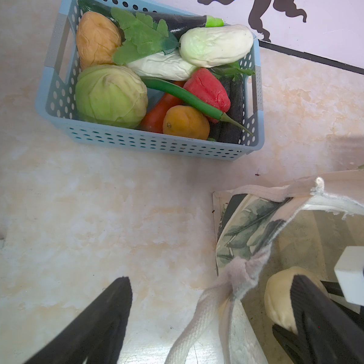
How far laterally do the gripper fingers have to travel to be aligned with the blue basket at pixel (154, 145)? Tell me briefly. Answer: Best guess: 7.9 cm left.
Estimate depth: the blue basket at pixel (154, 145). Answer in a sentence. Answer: I'd estimate 30.4 cm.
